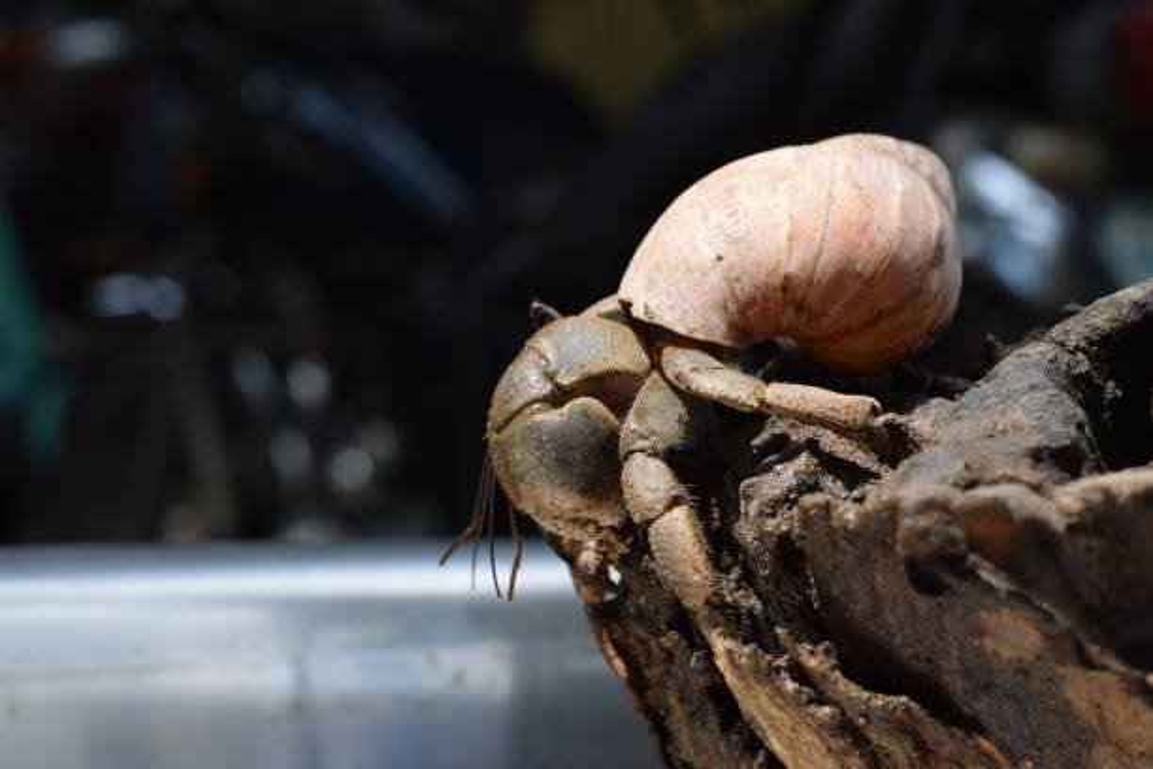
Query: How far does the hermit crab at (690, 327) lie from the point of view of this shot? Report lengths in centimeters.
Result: Looks like 24.3 cm.
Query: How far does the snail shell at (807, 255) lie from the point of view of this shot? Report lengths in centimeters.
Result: Looks like 23.8 cm.
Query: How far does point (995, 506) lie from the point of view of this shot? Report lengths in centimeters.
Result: Looks like 20.2 cm.
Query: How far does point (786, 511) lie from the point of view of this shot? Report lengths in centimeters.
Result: Looks like 23.2 cm.
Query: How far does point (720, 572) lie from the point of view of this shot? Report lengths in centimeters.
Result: Looks like 23.9 cm.
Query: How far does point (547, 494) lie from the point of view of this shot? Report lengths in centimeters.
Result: Looks like 24.6 cm.
